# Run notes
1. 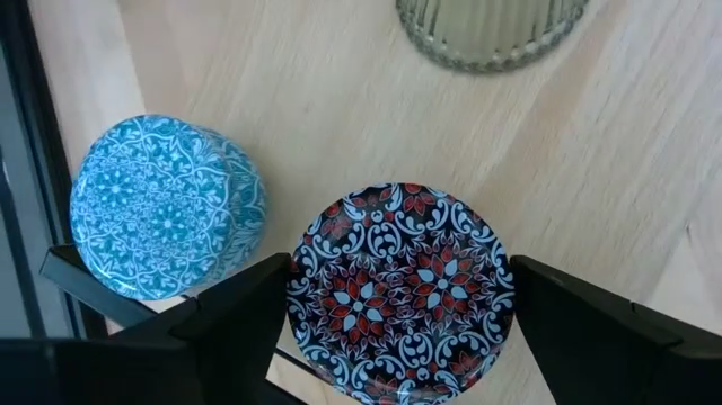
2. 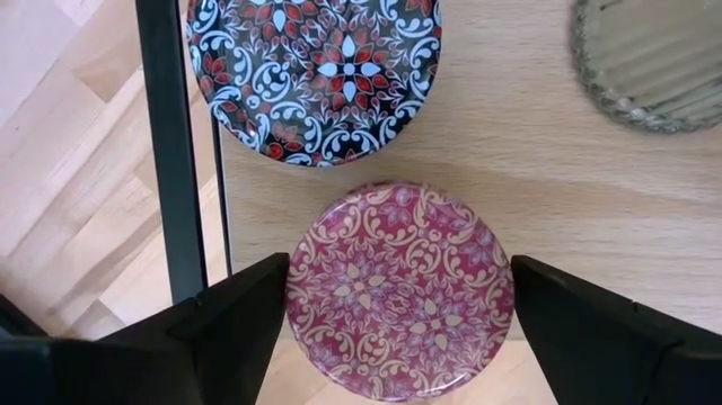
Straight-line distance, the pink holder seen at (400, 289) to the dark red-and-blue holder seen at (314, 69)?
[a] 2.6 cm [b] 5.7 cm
b
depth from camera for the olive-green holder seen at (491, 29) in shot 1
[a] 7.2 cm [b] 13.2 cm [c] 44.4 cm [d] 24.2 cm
b
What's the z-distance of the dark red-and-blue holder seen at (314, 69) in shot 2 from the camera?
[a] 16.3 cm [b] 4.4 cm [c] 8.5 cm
c
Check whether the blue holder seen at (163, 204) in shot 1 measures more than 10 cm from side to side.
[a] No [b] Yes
a
